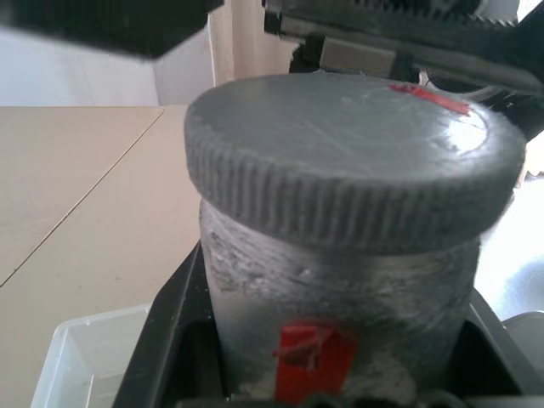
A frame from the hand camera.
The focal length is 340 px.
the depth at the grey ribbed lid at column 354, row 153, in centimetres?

Close to 5.2 centimetres.

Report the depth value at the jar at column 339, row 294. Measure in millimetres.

56 millimetres, roughly.

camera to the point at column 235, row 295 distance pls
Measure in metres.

Maybe 0.060 metres.

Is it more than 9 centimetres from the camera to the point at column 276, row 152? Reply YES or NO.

NO

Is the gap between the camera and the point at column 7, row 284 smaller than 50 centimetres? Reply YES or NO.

YES

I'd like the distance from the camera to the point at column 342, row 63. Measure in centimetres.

8.3 centimetres or so.

